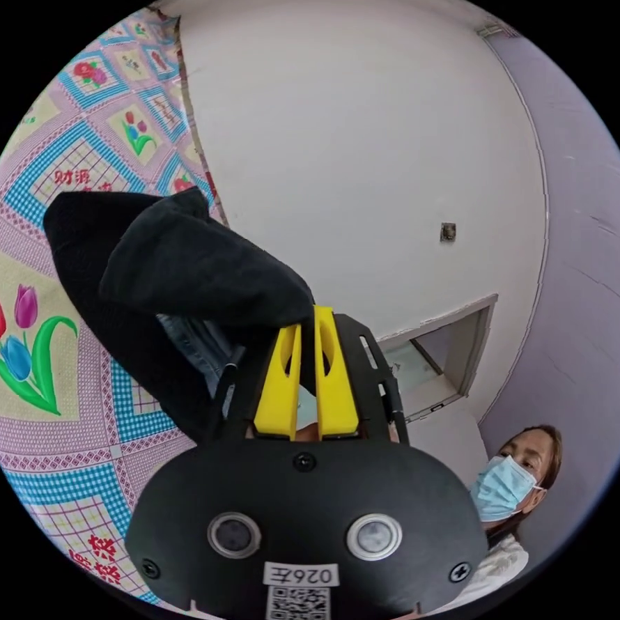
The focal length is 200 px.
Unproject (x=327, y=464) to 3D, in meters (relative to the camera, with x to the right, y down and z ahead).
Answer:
(0.005, 0.043, 0.045)

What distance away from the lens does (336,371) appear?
81 millimetres

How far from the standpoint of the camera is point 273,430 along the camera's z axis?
0.060m

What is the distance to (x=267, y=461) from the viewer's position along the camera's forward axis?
0.149 feet

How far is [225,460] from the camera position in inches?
1.74

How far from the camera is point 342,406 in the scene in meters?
0.068

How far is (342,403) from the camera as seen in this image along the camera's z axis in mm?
69

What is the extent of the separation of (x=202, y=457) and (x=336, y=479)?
40 millimetres

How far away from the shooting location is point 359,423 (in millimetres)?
62

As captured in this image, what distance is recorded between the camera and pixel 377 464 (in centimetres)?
4.4

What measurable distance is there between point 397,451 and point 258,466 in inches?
1.63

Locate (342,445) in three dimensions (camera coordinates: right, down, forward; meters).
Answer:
(0.010, 0.040, 0.050)

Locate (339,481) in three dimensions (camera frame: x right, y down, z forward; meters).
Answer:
(0.008, 0.046, 0.041)

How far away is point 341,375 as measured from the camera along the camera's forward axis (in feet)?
0.259
